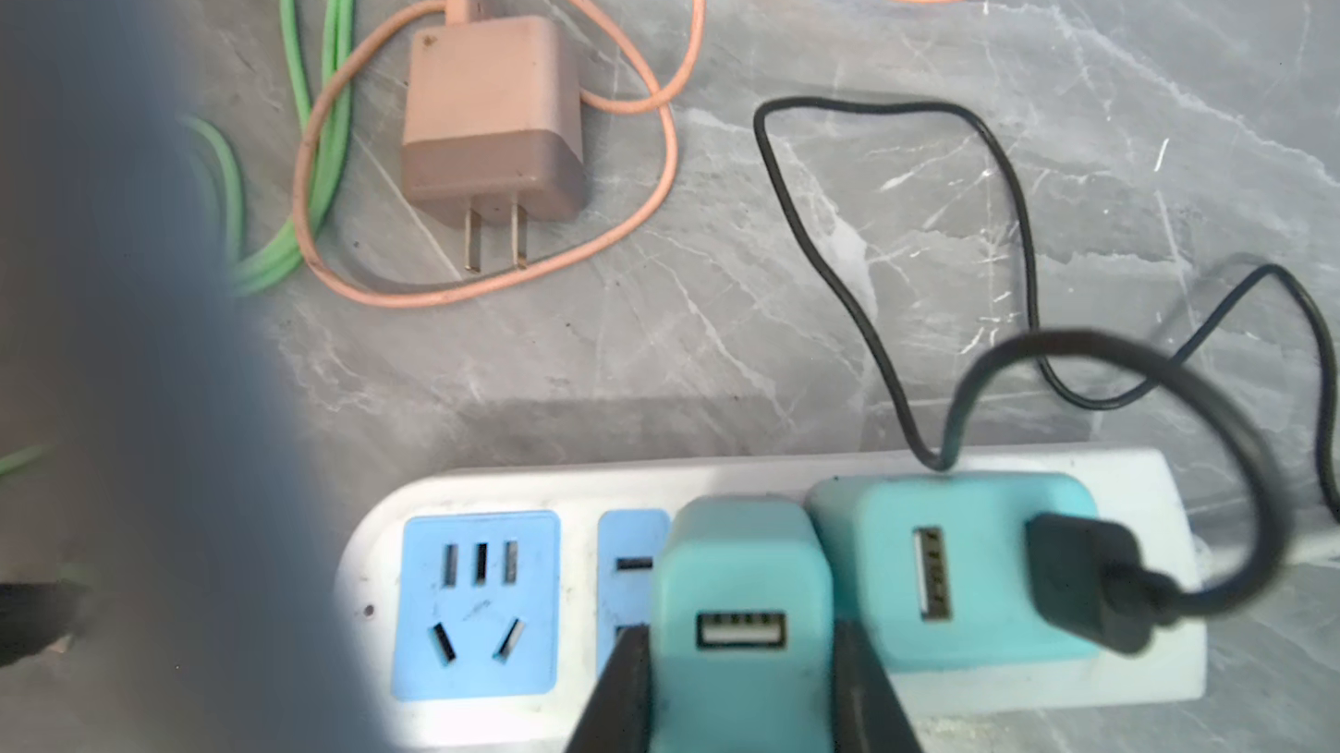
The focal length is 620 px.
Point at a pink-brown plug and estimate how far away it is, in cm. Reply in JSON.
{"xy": [488, 118], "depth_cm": 15.9}
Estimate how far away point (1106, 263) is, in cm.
18.8
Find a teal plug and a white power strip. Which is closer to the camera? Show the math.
Teal plug: at (743, 686), depth ≈ 8.3 cm
White power strip: at (476, 484), depth ≈ 14.0 cm
Depths: 8.3 < 14.0
Answer: teal plug
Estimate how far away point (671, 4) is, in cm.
20.2
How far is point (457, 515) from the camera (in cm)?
13.7
